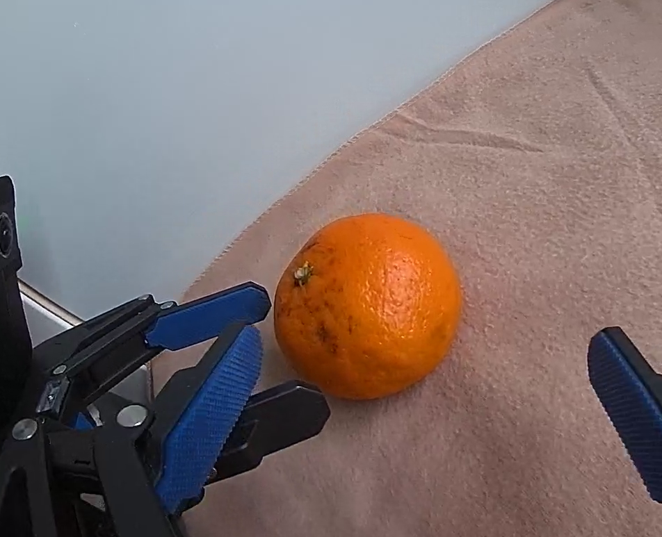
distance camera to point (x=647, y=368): 7.6 centimetres.
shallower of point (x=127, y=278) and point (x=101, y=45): Point (x=101, y=45).
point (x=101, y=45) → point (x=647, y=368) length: 23.7 centimetres.
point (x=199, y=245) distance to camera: 25.5 centimetres.
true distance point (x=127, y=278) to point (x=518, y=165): 23.3 centimetres.
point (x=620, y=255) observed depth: 13.6 centimetres.
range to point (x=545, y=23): 21.8 centimetres.
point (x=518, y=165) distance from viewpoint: 18.5 centimetres.
